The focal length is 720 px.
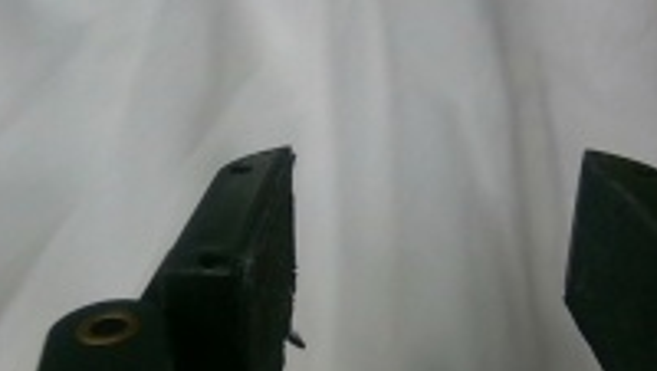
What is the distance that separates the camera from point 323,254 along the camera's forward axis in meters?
0.195

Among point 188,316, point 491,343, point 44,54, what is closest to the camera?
point 188,316

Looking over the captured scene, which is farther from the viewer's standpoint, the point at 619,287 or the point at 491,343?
the point at 491,343

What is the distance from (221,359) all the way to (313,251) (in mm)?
119

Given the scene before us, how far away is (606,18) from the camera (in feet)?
0.799

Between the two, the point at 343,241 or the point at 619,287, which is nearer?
the point at 619,287

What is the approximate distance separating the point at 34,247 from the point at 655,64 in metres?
0.199

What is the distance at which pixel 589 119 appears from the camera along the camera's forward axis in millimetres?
215

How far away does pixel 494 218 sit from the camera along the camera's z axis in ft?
0.646

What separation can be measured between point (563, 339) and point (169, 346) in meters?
0.127

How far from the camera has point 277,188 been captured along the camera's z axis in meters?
0.097

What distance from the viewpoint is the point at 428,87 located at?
231mm

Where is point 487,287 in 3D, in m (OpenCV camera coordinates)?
(0.041, 0.026, 0.183)

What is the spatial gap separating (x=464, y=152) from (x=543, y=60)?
4.9cm

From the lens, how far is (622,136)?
0.690ft

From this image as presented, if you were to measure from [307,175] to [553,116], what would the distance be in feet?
0.258

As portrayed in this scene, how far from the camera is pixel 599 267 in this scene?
92mm

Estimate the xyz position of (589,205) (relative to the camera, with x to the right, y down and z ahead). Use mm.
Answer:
(36, 3, 96)

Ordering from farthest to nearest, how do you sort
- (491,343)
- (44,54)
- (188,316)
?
(44,54) → (491,343) → (188,316)

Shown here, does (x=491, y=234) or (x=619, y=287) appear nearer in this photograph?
(x=619, y=287)

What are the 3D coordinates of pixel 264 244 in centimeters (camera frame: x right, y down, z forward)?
(-0.7, 0.7, 8.5)

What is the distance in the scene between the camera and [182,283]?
0.245 ft

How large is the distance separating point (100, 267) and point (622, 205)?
15.0 cm
